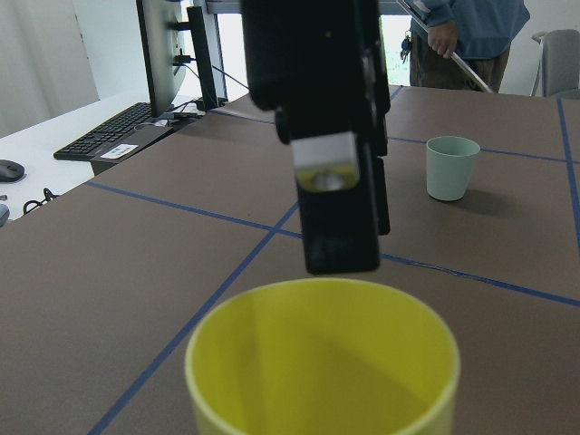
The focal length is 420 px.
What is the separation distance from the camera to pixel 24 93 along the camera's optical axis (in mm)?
2310

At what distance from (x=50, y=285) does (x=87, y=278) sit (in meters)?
0.046

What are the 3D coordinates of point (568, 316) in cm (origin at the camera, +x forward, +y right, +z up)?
(45.6, 30.3, -10.6)

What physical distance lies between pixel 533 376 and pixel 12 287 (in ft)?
1.981

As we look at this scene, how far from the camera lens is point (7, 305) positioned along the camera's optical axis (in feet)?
1.668

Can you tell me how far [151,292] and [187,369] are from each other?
44.8cm

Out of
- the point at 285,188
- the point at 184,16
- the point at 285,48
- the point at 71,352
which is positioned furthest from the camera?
the point at 184,16

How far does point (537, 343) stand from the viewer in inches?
16.86

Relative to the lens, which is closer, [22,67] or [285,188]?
[285,188]

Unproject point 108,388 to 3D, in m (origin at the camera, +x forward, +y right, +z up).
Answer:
(0.404, -0.175, -0.163)

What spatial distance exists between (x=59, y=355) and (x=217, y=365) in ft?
1.344

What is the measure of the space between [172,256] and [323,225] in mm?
488

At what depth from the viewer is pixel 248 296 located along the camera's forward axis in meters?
0.125

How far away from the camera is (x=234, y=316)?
12.1cm

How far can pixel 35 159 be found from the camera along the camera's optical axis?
1120mm

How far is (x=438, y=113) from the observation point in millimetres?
998

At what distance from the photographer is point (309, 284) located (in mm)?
133

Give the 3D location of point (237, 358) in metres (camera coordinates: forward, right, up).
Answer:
(0.121, -0.015, -0.040)

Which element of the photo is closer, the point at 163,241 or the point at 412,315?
the point at 412,315

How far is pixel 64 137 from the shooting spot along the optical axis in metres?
1.256

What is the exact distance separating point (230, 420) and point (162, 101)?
3.232 feet

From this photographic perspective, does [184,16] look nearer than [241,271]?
No

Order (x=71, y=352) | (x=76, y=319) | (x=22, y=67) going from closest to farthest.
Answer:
(x=71, y=352)
(x=76, y=319)
(x=22, y=67)
